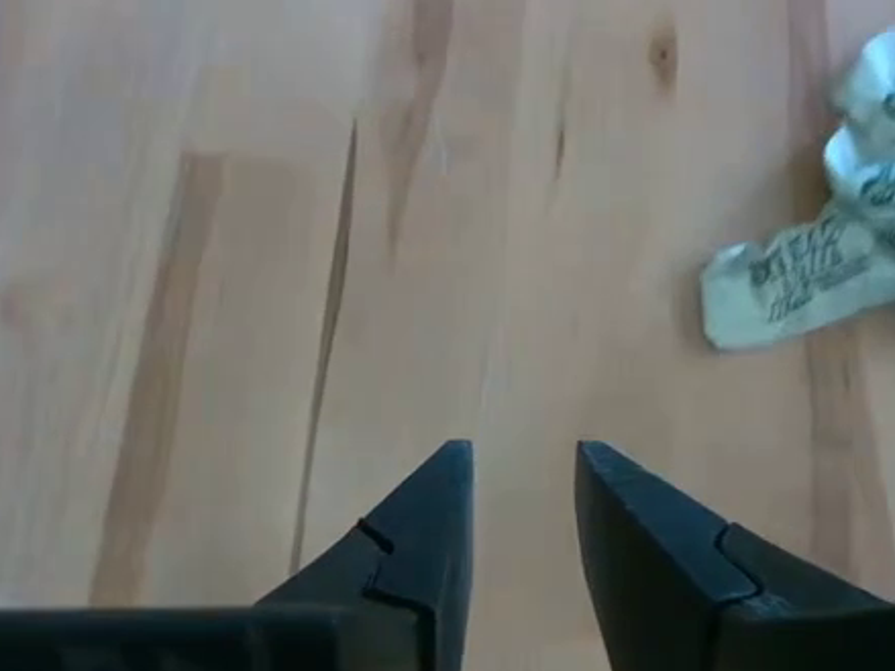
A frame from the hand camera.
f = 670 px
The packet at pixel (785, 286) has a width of 1.0 in.
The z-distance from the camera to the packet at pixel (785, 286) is 6.4 in.
